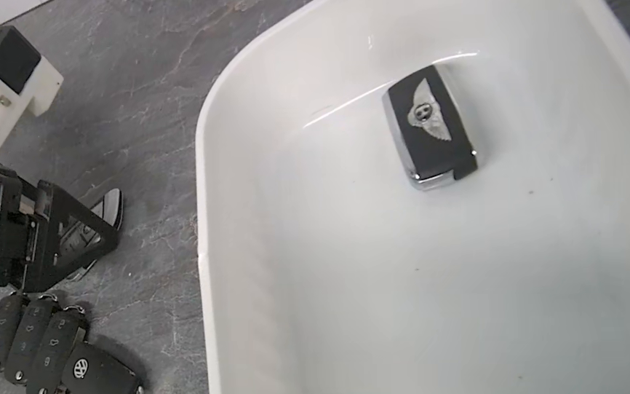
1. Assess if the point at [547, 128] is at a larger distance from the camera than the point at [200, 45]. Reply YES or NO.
NO.
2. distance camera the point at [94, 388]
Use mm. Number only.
272
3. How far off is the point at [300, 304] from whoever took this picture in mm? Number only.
265
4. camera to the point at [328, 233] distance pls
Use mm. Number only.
281
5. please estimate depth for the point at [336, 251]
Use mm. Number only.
274
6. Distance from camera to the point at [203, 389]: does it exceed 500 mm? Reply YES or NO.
NO.
